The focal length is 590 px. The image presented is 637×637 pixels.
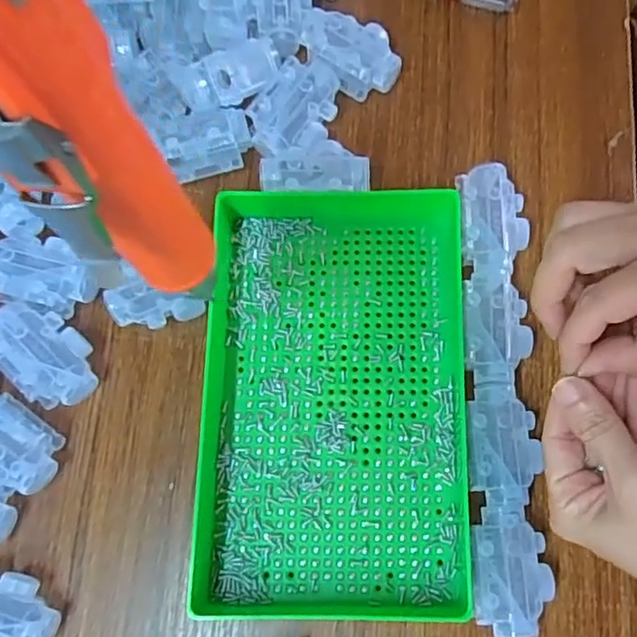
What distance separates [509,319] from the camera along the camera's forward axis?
0.345 m

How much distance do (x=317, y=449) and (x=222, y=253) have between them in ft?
0.456

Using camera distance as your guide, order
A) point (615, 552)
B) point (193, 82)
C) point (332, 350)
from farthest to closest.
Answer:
point (193, 82) → point (332, 350) → point (615, 552)

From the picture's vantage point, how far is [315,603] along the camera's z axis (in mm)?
318

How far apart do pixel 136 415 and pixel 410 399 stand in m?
0.171

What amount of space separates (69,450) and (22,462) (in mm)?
29

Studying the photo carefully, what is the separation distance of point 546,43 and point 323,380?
288 millimetres

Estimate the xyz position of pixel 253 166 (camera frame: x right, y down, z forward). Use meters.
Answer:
(-0.042, -0.101, 0.422)

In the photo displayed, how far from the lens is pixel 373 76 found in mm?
414

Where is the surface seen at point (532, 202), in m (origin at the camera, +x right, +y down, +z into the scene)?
(0.143, -0.075, 0.387)

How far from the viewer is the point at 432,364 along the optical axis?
352mm

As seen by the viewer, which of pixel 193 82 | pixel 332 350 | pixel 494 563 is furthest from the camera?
pixel 193 82

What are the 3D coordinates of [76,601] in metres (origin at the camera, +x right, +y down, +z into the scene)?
(-0.140, 0.167, 0.344)

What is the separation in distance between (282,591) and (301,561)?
0.062ft

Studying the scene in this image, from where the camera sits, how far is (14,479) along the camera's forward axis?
349 millimetres

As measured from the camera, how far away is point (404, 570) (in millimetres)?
316

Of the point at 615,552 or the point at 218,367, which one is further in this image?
the point at 218,367

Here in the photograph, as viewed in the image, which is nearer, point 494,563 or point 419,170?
point 494,563

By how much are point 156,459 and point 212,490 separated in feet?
0.153

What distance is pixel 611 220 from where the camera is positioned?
259 millimetres

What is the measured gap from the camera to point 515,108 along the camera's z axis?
1.356 ft

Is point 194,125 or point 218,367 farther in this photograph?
point 194,125

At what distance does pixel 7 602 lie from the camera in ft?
1.078
